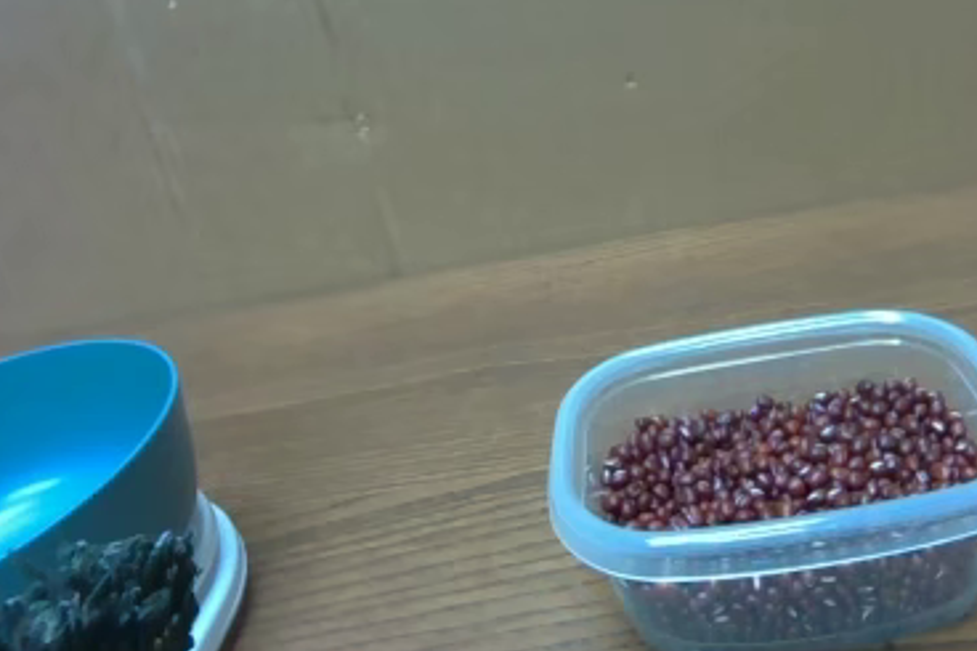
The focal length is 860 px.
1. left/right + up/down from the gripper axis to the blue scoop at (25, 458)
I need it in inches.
You'd move 10.5 inches left and 6.5 inches down.
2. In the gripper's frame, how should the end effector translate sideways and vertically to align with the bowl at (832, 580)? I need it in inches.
Move the gripper 2.6 inches right and 4.9 inches down.
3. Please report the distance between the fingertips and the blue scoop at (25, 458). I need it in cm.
My estimate: 39.4 centimetres.
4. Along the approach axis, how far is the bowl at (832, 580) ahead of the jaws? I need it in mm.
129 millimetres.
